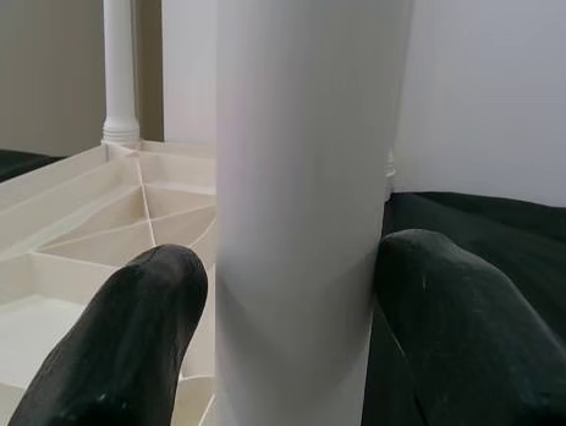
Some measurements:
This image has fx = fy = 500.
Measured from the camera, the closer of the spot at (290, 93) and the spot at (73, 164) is the spot at (290, 93).
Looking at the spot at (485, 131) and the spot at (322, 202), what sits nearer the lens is the spot at (322, 202).
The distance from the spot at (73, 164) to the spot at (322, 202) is 50.9 cm.
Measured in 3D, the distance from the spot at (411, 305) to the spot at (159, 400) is 4.3 cm.
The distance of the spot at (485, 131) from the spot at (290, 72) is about 50.4 cm.
